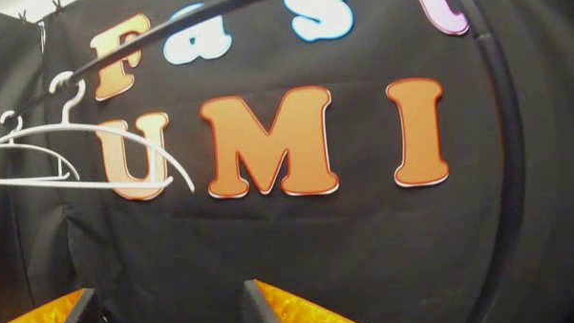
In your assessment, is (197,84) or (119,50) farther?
(197,84)

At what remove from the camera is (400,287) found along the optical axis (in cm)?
79.0

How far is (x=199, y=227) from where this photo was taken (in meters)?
0.89

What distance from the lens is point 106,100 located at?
3.091 feet

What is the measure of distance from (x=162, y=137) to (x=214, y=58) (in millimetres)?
328

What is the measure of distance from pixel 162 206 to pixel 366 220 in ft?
2.05

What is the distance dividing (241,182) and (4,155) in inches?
34.24

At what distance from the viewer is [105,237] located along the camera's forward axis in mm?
956

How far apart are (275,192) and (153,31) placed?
2.071 ft

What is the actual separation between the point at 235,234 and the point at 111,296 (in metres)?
0.66

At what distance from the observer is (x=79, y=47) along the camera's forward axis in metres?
0.98

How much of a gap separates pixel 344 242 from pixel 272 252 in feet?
0.69

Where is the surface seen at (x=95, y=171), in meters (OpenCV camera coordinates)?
(-0.677, 0.044, 0.930)

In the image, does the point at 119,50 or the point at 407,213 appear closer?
the point at 119,50

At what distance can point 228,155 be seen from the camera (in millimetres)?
864

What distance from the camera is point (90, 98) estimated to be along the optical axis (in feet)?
3.13

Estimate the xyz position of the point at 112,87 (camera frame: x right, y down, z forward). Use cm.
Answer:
(-61.2, -31.5, 94.0)

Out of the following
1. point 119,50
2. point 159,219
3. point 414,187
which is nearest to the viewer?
point 119,50

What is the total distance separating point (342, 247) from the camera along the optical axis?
0.83 meters

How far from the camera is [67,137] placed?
94.6 centimetres

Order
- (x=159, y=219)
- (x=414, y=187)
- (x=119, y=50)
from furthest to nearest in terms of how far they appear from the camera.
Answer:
(x=159, y=219)
(x=414, y=187)
(x=119, y=50)

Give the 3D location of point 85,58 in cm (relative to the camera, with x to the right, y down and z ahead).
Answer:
(-76.9, -48.8, 96.2)
